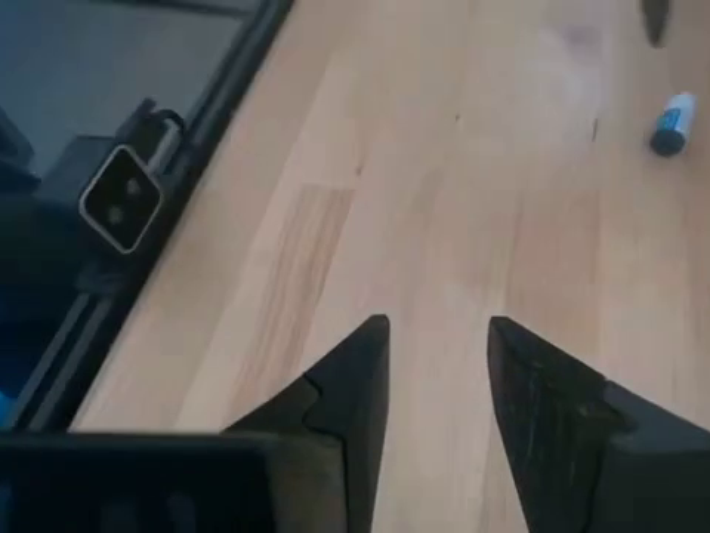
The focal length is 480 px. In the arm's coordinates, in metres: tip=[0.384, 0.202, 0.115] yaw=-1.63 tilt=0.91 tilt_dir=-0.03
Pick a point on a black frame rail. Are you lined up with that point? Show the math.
Black frame rail: pixel (209, 145)
Where the gripper would land if lowered straight down: (427, 449)
Gap right in the picture ≈ -0.131 m
Gap up in the picture ≈ 0.179 m
Picture right, in the arm's axes = (cos(yaw), sin(yaw)) = (cos(-1.63), sin(-1.63)) = (-0.059, -0.998)
Picture up, in the arm's axes = (-sin(yaw), cos(yaw)) = (0.998, -0.059)
Move = gap right × picture right + gap up × picture up = -0.131 × (-0.059, -0.998) + 0.179 × (0.998, -0.059) = (0.186, 0.120) m
New position = tip + move = (0.384, 0.202) + (0.186, 0.120) = (0.570, 0.322) m
Length of the move = √(0.186² + 0.120²) = 0.221 m
Lined up (within 0.02 m)? 0.221 ≥ 0.02, so no
